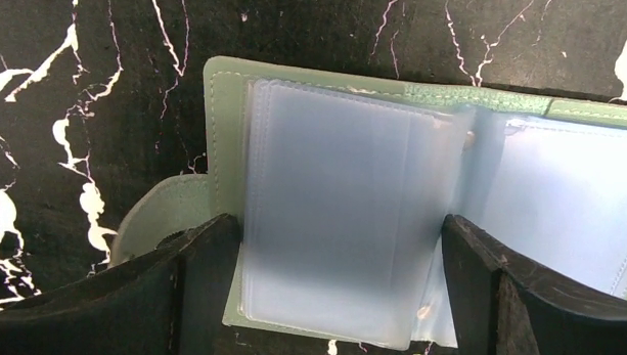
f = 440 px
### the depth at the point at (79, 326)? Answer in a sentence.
The range from the camera to the point at (79, 326) is 67 millimeters.

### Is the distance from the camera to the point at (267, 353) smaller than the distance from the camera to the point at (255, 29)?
No

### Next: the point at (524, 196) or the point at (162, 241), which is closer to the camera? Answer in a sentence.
Depth-wise, of the point at (524, 196) and the point at (162, 241), the nearer is the point at (524, 196).

